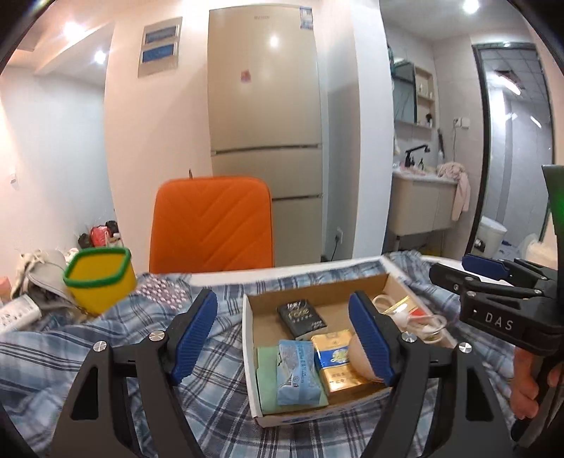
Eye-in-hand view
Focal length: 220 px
Give the depth of point column 338, row 367 relative to the camera. [meters] Use a full sentence. Answer: From where the picture was taken, point column 338, row 367 is about 0.20 meters away.
Give the depth of point column 328, row 160 relative to the camera. [meters] Use a full sentence. Answer: From where the picture was taken, point column 328, row 160 is about 1.51 meters away.
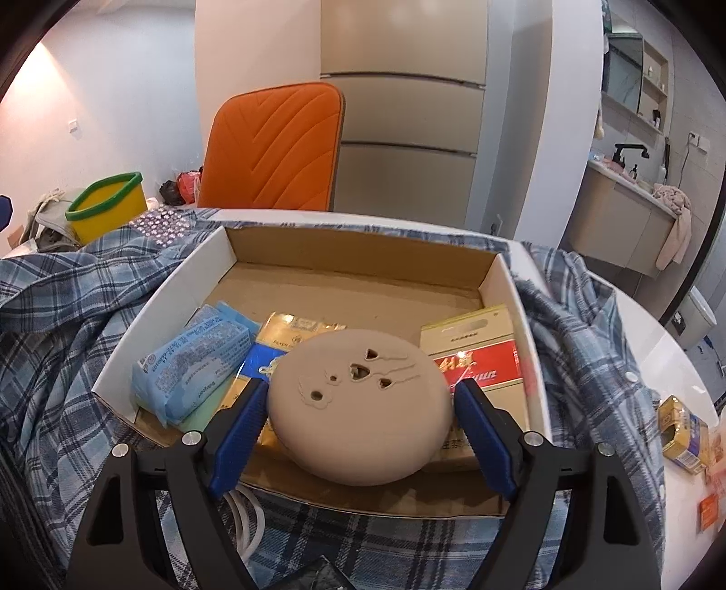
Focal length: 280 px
Give the depth of point column 422, row 103 relative to the camera. [meters] Use a full sentence. Answer: From where the picture was taken, point column 422, row 103 is about 0.68 meters away.
Give the depth of point column 351, row 368 relative to the camera. [meters] Use a full sentence. Answer: From where the picture was taken, point column 351, row 368 is about 0.12 meters away.
